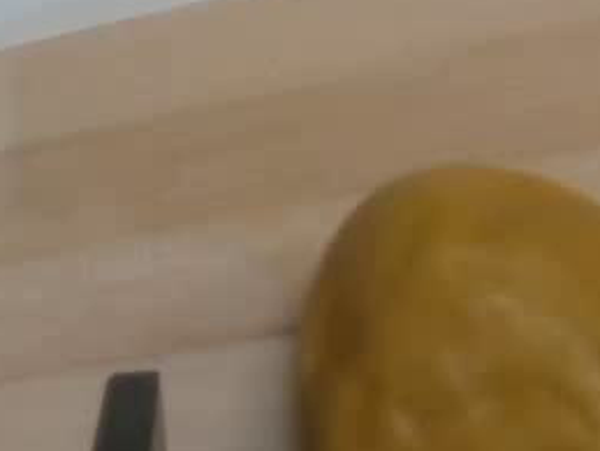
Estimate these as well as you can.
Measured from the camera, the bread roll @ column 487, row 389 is 8.2 in away.
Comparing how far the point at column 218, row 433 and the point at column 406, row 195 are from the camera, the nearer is the point at column 406, row 195.
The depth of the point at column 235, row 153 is 11.1 in.
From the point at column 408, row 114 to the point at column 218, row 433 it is 2.9 in.
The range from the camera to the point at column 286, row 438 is 10.6 in.
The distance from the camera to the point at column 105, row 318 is 11.1 in.
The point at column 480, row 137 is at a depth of 10.7 in.
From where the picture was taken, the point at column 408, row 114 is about 10.9 in away.
